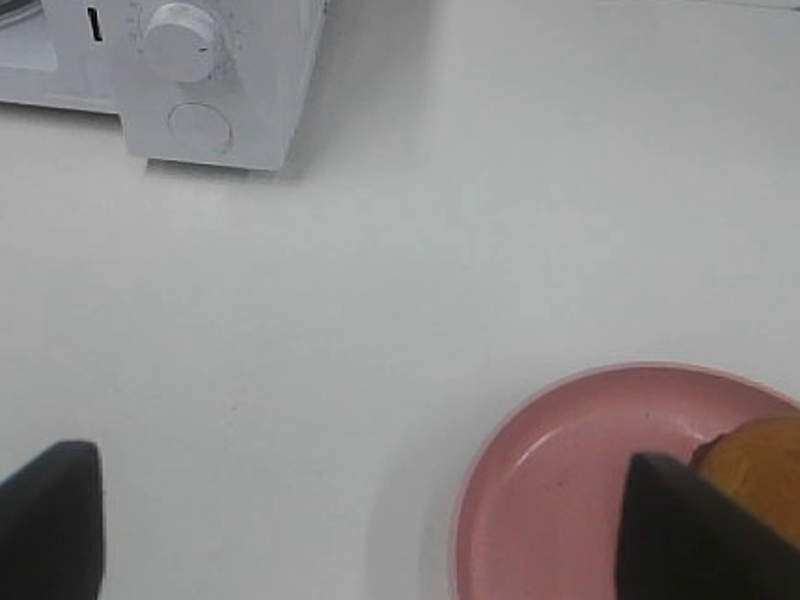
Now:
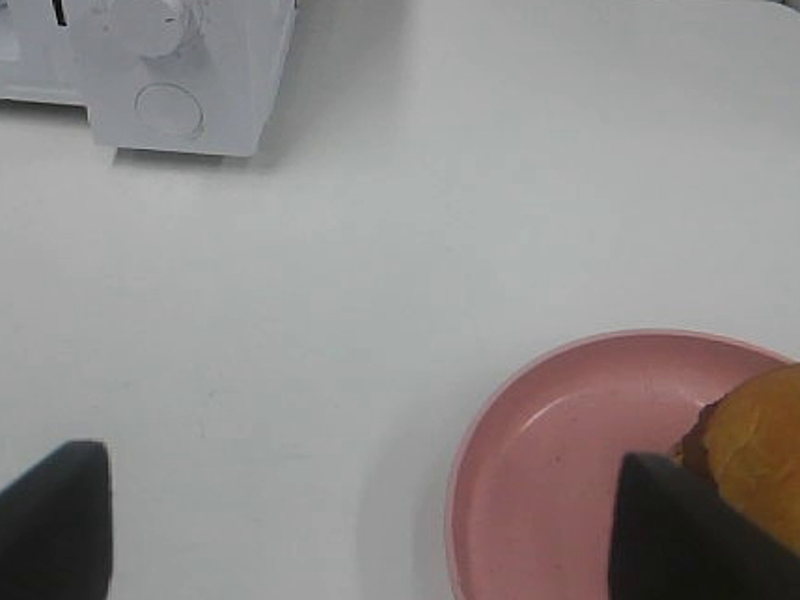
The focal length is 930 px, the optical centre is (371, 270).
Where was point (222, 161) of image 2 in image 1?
[250, 173]
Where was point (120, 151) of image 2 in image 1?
[151, 162]
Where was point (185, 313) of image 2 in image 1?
[212, 327]
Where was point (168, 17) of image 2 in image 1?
[201, 47]
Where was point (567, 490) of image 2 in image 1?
[566, 516]
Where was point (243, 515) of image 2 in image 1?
[263, 528]
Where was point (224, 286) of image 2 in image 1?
[249, 300]
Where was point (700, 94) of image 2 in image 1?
[719, 109]
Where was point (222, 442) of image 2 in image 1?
[245, 456]
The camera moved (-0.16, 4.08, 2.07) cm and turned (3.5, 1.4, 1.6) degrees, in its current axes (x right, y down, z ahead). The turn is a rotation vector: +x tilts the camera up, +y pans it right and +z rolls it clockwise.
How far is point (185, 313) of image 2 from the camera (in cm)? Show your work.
Same point in image 1: (212, 327)
Lens distortion: small
Without the rotation = (212, 327) rotated by (-3.5, -1.4, -1.6) degrees = (190, 389)
Shift in y = 389 - 313 = 76 px
Pixels from centre = 389 - 270 = 119 px
Depth = (focal length * move down - pixels from centre * move ahead) / shift = (930 * 4.08 - 119 * 2.07) / 76 = (3794.4 - 246.33) / 76 = 3548.07 / 76 = 46.7 cm
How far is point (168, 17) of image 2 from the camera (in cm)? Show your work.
Same point in image 1: (201, 47)
Lens distortion: small
Without the rotation = (201, 47) rotated by (-3.5, -1.4, -1.6) degrees = (174, 110)
Shift in y = 110 - 17 = 93 px
Pixels from centre = 110 - 270 = -160 px
Depth = (focal length * move down - pixels from centre * move ahead) / shift = (930 * 4.08 - (-160) * 2.07) / 93 = (3794.4 - (-331.2)) / 93 = 4125.6 / 93 = 44.4 cm
